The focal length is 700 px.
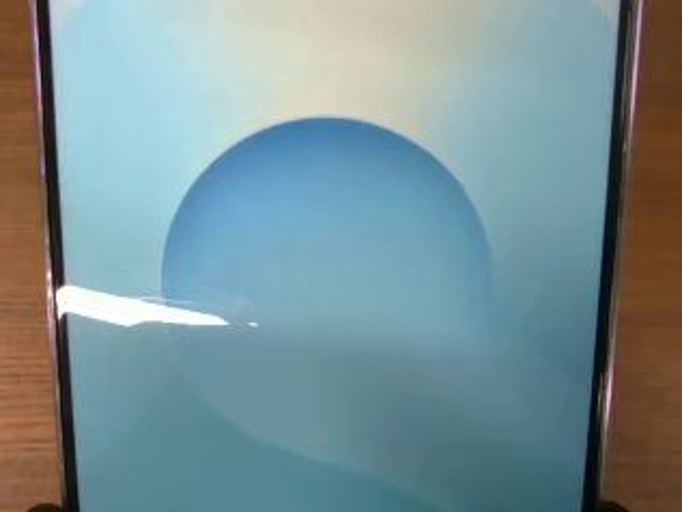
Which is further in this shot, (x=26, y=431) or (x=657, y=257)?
(x=657, y=257)

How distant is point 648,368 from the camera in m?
0.28

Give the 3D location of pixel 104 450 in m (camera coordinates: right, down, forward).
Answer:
(-0.030, 0.025, 0.087)

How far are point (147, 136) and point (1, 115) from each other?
0.22 meters

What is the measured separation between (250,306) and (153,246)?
0.01 meters

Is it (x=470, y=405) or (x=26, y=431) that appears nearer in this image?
(x=470, y=405)

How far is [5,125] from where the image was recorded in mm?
271

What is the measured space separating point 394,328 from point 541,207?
23mm

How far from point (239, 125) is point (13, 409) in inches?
8.00

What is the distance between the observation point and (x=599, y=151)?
84 mm

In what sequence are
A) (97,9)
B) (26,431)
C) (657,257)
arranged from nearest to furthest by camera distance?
(97,9) < (26,431) < (657,257)

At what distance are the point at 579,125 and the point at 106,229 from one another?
5.8 cm

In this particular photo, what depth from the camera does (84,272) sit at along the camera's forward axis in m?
0.09

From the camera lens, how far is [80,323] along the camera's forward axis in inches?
3.37

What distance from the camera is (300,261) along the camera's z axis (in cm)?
8.5

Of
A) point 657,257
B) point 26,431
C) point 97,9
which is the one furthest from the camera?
point 657,257

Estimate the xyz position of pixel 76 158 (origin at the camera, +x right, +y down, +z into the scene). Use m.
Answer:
(-0.032, -0.012, 0.084)

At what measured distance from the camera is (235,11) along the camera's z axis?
0.08m

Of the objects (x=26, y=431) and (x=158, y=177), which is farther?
(x=26, y=431)

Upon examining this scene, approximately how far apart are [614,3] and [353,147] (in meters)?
0.03

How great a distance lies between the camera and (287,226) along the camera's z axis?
8.4 centimetres

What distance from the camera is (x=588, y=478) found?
88 millimetres

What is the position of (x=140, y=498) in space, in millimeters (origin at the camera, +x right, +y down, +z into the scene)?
(-26, 31, 88)
